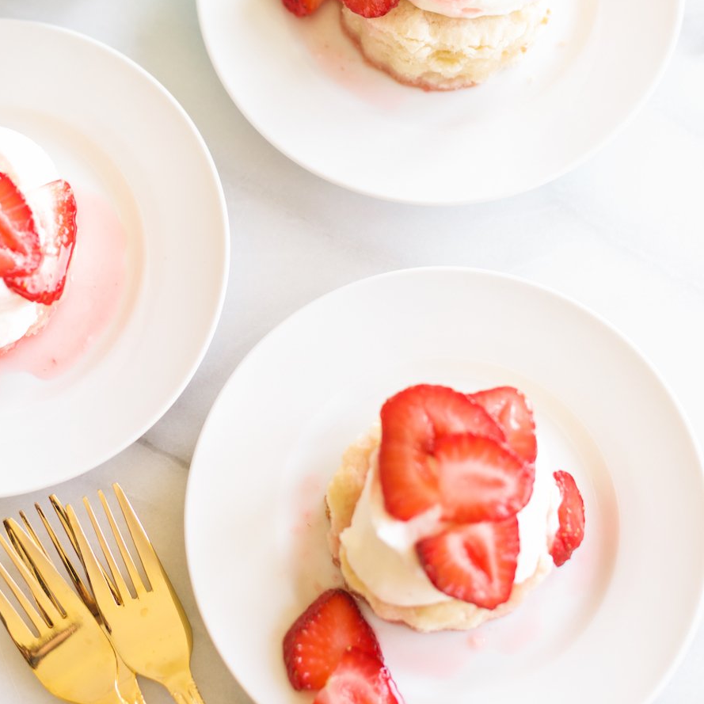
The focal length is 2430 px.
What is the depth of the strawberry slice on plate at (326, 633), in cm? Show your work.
Opposite edges: (285, 670), (371, 628)
Actual span ≈ 3.2 cm
Span in pixels = sqrt((371 - 285)^2 + (670 - 628)^2) = 96 px
Distance = focal length * actual span / span in pixels = 2430 * 3.2 / 96 = 81.0 cm
